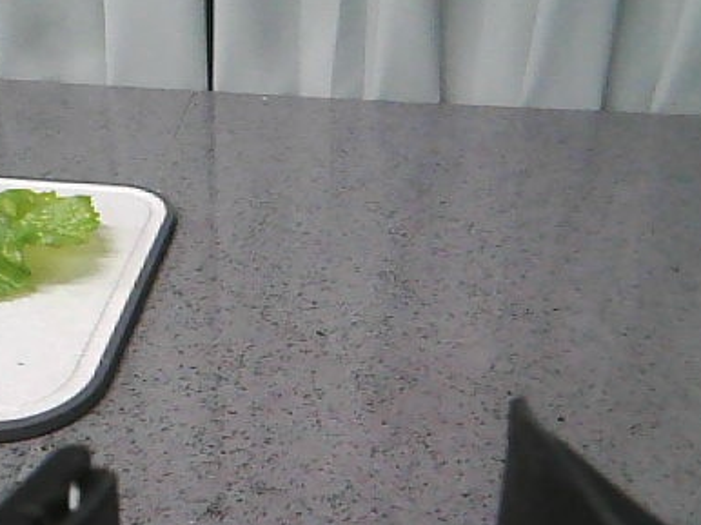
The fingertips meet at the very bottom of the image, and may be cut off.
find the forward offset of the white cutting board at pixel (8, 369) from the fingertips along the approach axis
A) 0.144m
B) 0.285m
B
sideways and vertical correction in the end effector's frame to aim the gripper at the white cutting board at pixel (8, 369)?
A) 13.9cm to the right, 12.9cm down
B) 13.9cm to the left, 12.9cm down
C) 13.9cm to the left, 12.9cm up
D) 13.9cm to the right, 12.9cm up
B
